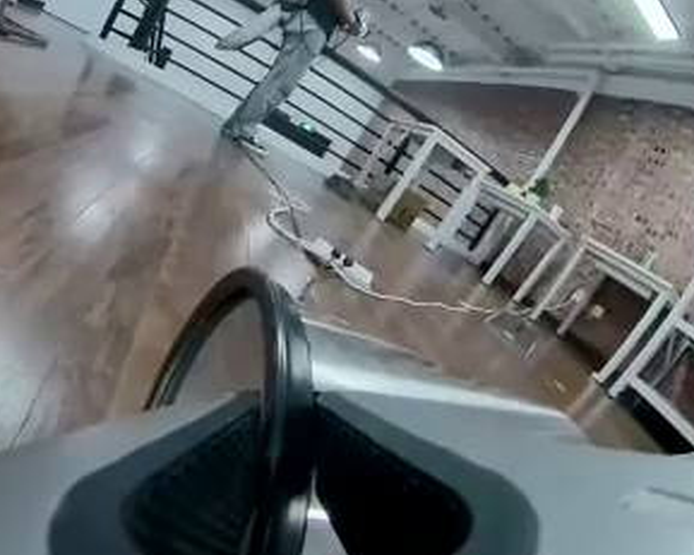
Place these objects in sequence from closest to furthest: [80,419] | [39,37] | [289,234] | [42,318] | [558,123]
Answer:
[80,419]
[42,318]
[289,234]
[39,37]
[558,123]

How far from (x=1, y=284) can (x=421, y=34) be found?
7060 mm

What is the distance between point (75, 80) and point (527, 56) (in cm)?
554.8

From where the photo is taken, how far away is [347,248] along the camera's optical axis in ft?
4.240

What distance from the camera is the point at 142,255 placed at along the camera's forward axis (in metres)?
0.514

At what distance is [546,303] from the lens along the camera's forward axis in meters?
2.693

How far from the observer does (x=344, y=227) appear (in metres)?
1.604

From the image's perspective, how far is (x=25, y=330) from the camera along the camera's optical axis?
280 mm

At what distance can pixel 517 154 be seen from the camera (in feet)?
13.616

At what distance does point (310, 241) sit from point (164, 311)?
2.232 feet

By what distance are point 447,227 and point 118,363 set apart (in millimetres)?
2602

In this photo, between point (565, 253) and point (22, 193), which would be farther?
point (565, 253)

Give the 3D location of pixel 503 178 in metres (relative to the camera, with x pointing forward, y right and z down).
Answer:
(3.736, 1.704, -1.012)

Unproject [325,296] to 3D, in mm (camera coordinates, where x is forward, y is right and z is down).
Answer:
(823, -48, 44)

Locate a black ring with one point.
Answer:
(277, 359)

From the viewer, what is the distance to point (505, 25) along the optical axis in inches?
162.70

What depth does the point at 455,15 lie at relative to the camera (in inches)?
164.59

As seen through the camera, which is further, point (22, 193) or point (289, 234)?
point (289, 234)
